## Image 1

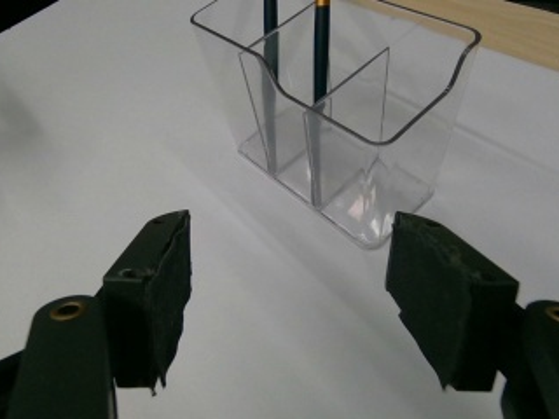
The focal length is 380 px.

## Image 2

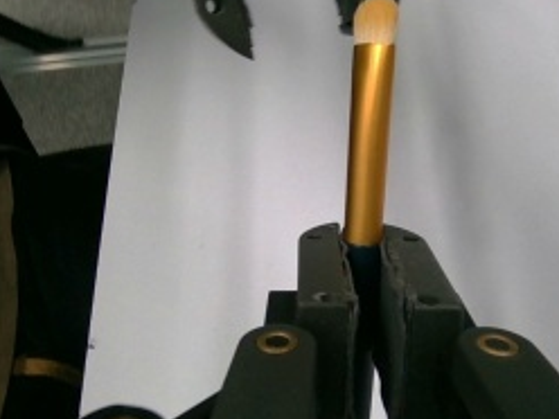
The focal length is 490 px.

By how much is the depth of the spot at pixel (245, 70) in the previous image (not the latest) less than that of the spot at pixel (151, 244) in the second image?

3.1 centimeters

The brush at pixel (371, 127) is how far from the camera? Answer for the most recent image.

~8.3 centimeters

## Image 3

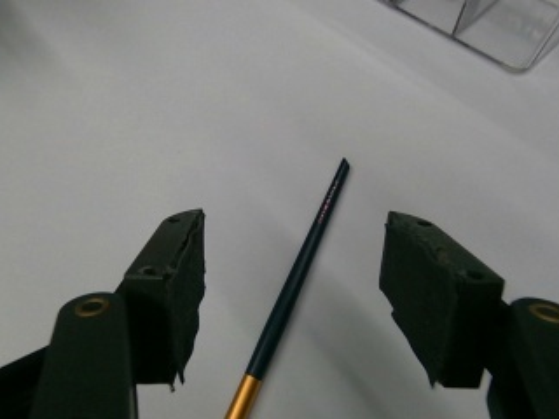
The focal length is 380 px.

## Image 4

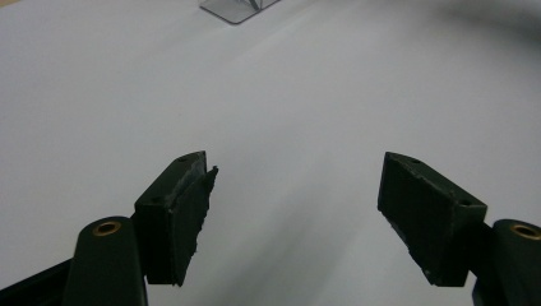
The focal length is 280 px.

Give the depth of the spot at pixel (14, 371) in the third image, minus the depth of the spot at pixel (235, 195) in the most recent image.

-12.7 centimeters

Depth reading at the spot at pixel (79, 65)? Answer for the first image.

~39.7 centimeters

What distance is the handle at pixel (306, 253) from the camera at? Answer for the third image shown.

~17.3 centimeters

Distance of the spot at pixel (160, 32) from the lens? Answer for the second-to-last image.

~25.5 centimeters

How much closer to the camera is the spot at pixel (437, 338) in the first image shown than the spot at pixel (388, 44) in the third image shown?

14.4 centimeters

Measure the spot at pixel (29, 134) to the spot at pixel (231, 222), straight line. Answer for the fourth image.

~16.2 centimeters

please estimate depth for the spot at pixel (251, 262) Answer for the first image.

~22.6 centimeters

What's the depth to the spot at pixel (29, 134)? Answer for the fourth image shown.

~19.9 centimeters

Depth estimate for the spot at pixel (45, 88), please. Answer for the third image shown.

~24.5 centimeters

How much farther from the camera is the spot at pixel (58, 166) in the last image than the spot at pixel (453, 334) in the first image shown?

11.2 centimeters

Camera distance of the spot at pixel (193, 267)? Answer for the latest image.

~15.9 centimeters

